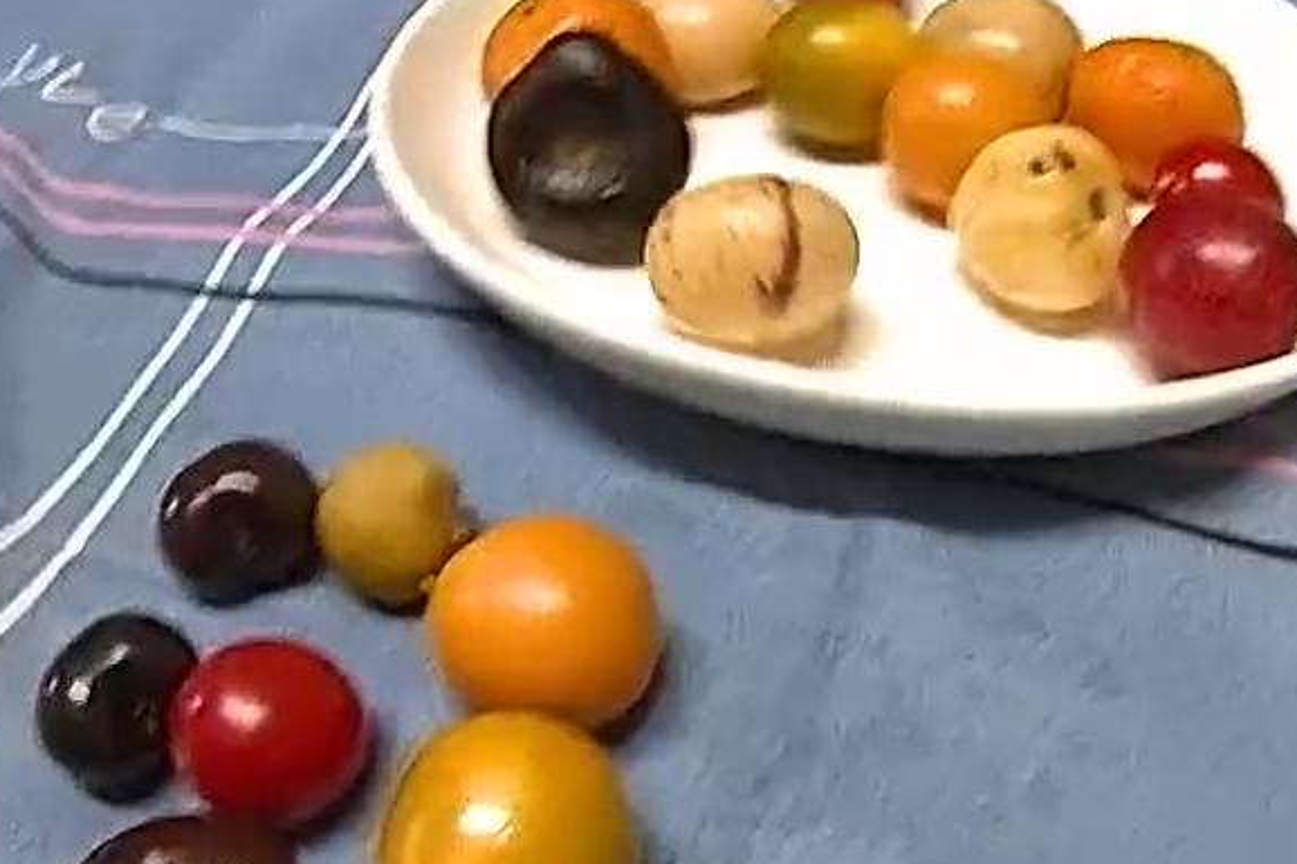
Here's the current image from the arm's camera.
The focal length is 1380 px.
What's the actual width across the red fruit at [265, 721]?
3.1 cm

